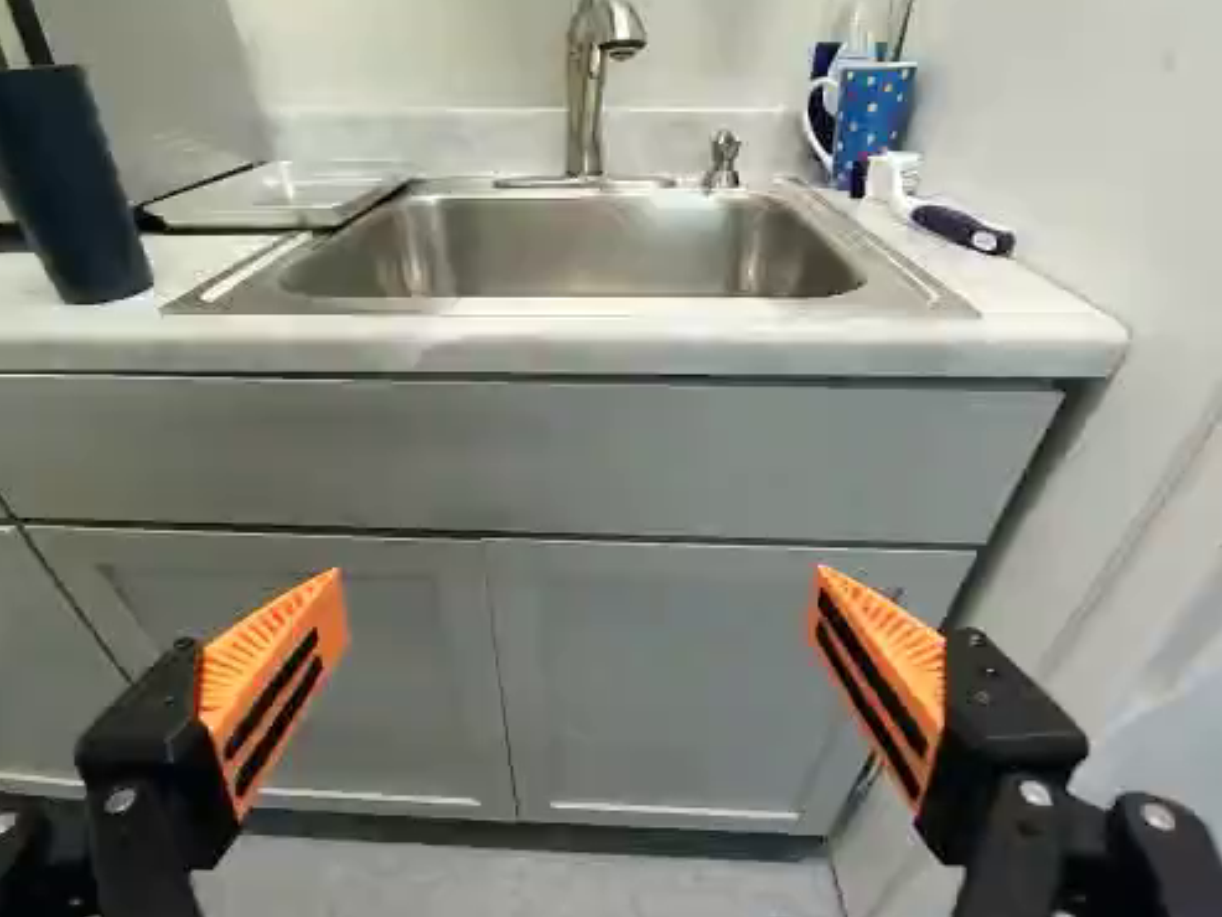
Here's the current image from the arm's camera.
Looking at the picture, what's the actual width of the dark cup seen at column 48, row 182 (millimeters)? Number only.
78
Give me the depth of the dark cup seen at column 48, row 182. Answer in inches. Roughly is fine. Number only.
16
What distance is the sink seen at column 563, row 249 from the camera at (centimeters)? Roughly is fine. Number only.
79
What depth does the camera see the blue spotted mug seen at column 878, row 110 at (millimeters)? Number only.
677
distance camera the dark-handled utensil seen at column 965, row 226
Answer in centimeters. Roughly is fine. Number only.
53
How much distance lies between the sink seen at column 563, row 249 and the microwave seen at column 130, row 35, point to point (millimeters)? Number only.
508
